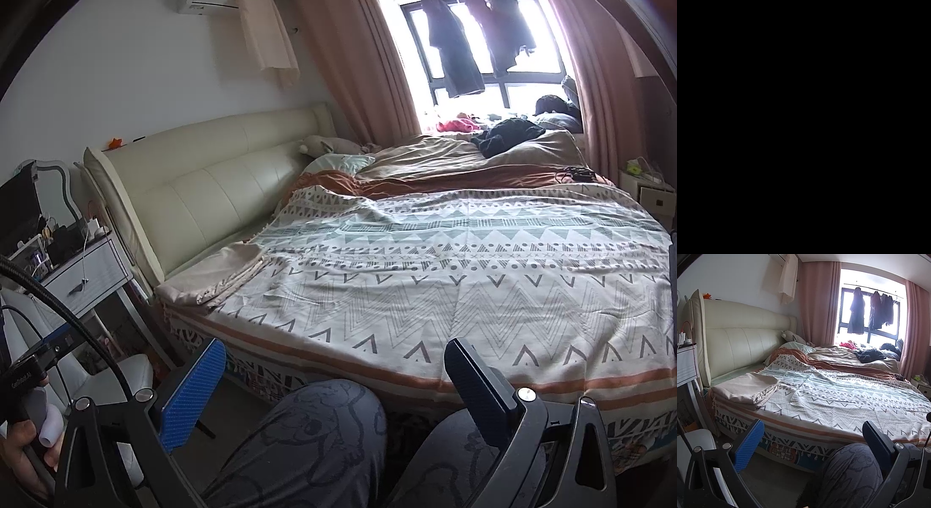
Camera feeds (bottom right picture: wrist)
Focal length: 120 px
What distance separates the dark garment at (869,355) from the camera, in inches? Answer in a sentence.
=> The dark garment at (869,355) appears at a camera distance of 59.2 inches.
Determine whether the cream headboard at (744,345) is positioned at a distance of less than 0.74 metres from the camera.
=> nope
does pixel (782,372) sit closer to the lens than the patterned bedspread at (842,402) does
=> nope
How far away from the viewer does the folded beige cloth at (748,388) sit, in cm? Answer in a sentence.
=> The estimated depth of the folded beige cloth at (748,388) from the camera is 60.6 centimetres.
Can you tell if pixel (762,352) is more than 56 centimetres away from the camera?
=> yep
